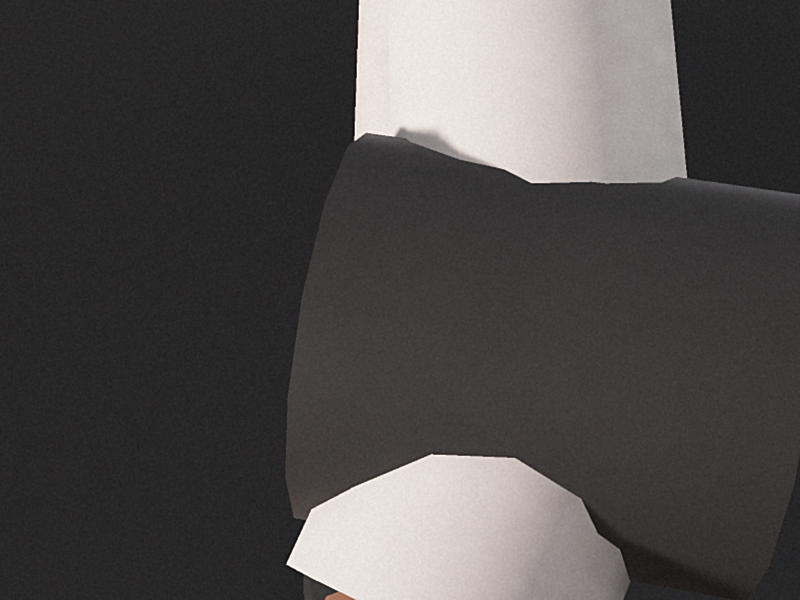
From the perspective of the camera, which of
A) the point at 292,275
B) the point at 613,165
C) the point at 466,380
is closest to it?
the point at 466,380

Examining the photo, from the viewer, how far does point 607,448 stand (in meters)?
0.247

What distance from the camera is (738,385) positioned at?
24.3 centimetres

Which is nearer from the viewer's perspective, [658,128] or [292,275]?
[658,128]

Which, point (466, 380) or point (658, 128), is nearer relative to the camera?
point (466, 380)

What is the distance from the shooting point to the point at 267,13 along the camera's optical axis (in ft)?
4.288

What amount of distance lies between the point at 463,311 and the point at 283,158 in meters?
0.887

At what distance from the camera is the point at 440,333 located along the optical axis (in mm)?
250

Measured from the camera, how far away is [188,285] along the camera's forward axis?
990 millimetres

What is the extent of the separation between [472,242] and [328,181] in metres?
0.849

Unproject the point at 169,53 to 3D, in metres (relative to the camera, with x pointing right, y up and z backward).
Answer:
(-0.239, 0.255, -1.244)

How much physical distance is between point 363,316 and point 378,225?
0.021 m

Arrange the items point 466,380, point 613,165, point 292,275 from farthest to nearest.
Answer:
point 292,275
point 613,165
point 466,380

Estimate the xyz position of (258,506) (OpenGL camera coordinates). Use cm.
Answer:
(-9.8, -14.3, -83.0)

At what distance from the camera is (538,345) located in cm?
24.8

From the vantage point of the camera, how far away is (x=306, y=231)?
104.4 cm

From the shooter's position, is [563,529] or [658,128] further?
[658,128]

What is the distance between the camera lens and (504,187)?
268 millimetres

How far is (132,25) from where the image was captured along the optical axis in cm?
128.2

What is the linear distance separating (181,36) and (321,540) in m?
1.078

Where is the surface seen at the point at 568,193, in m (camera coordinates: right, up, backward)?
(0.037, 0.024, -0.267)

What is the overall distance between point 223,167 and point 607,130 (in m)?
0.862

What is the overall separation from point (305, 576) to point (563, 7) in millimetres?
537
